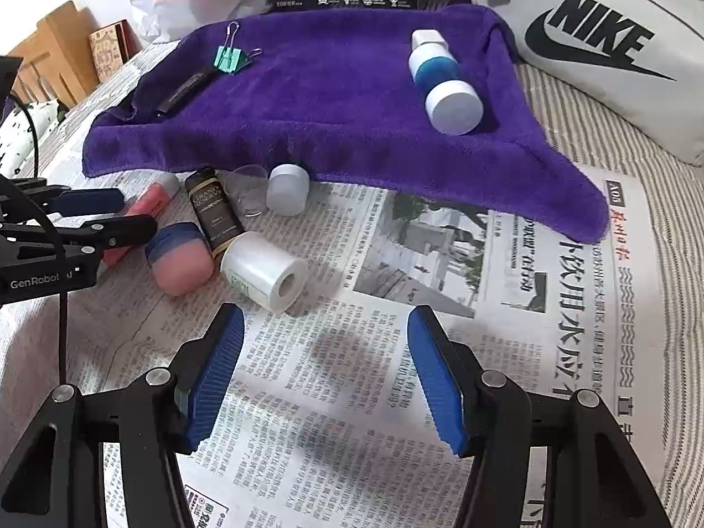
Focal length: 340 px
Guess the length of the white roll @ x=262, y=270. 40 millimetres.
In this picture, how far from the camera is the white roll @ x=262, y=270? 143 millimetres.
